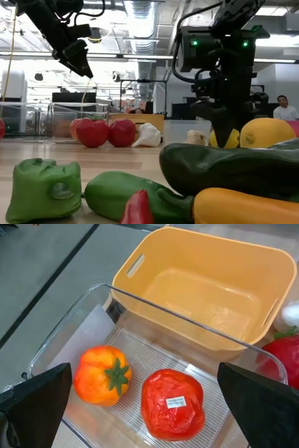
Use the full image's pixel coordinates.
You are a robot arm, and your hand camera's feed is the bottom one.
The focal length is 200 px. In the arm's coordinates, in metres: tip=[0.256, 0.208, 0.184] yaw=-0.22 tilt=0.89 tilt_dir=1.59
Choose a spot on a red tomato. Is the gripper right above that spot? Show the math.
Red tomato: at (172, 403)
Going straight down, the gripper lands at: (169, 410)
Error right in the picture ≈ 0.005 m
Error up in the picture ≈ 0.007 m
Picture right, in the arm's axes = (cos(yaw), sin(yaw)) = (cos(-0.22), sin(-0.22)) = (0.976, -0.218)
Picture up, in the arm's axes = (-sin(yaw), cos(yaw)) = (0.218, 0.976)
Move = error right × picture right + error up × picture up = 0.005 × (0.976, -0.218) + 0.007 × (0.218, 0.976) = (0.006, 0.006) m
Goal = tip + move = (0.256, 0.208) + (0.006, 0.006) = (0.262, 0.214) m
Distance to move = √(0.006² + 0.006²) = 0.008 m
Lined up (within 0.02 m)? 0.008 < 0.02, so yes
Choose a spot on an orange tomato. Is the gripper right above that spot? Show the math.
Orange tomato: at (103, 374)
Going straight down, the gripper lands at: (169, 410)
Error right in the picture ≈ -0.075 m
Error up in the picture ≈ 0.045 m
Picture right, in the arm's axes = (cos(yaw), sin(yaw)) = (cos(-0.22), sin(-0.22)) = (0.976, -0.218)
Picture up, in the arm's axes = (-sin(yaw), cos(yaw)) = (0.218, 0.976)
Move = error right × picture right + error up × picture up = -0.075 × (0.976, -0.218) + 0.045 × (0.218, 0.976) = (-0.063, 0.060) m
Goal = tip + move = (0.256, 0.208) + (-0.063, 0.060) = (0.193, 0.268) m
Distance to move = √((-0.063)² + 0.060²) = 0.087 m
Lined up (within 0.02 m)? 0.087 ≥ 0.02, so no
